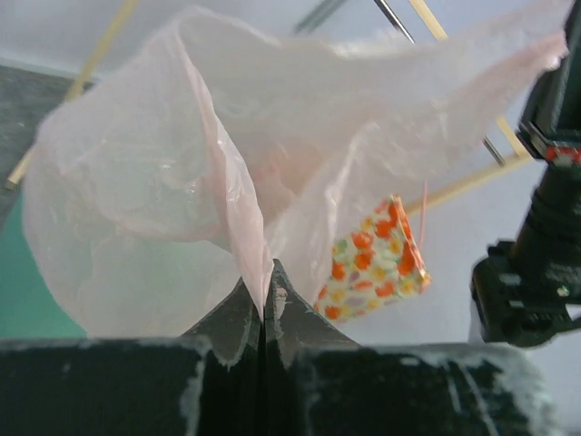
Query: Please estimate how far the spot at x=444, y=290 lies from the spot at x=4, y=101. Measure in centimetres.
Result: 91.4 centimetres
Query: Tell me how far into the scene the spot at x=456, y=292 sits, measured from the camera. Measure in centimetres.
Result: 82.8 centimetres
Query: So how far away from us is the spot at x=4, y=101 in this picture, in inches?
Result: 25.6 inches
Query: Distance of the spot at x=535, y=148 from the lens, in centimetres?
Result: 27.3 centimetres
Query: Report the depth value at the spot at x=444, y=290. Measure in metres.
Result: 0.843 metres
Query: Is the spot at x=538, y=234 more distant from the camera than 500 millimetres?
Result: no
